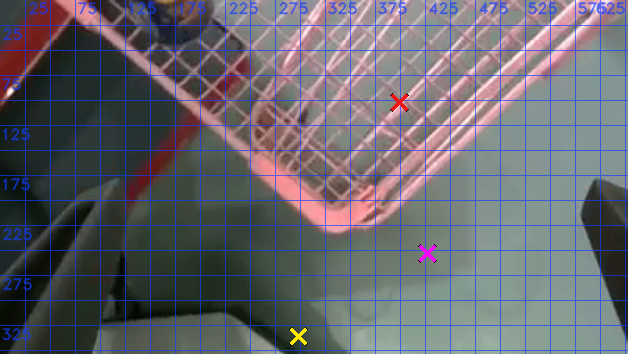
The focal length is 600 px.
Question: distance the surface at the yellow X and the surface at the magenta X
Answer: 0.277 meters

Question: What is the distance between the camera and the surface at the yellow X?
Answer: 1.065 meters

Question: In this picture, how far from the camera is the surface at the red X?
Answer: 1.073 meters

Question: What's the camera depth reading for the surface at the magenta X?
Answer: 1.040 meters

